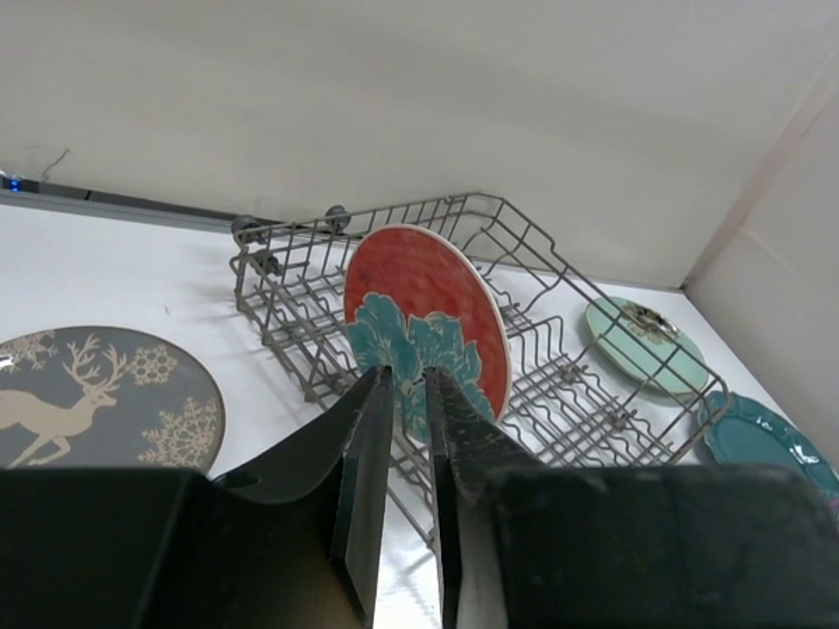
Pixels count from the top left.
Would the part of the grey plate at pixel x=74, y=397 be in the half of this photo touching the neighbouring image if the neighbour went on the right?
No

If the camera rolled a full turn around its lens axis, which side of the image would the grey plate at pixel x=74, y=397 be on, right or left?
Left

